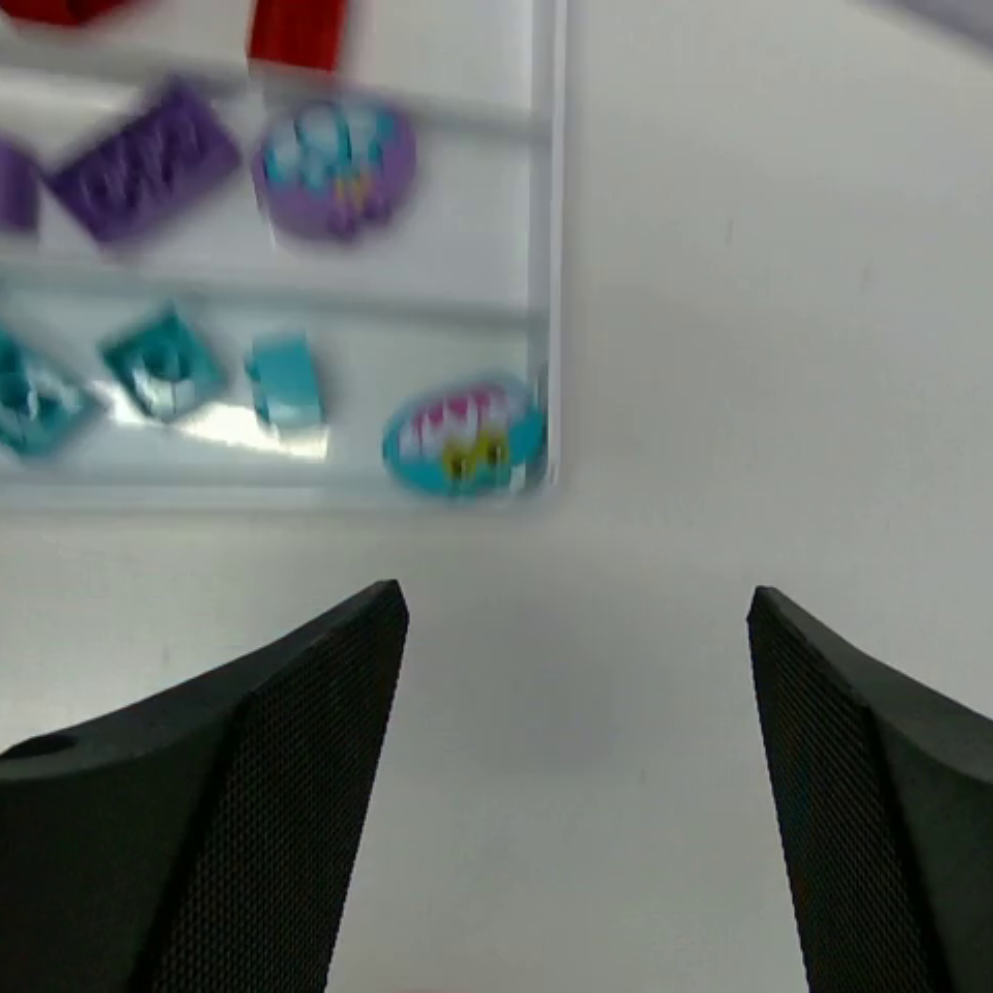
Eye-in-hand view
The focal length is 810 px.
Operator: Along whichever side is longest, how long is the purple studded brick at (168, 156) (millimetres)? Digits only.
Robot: 61
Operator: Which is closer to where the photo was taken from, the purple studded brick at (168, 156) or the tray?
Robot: purple studded brick
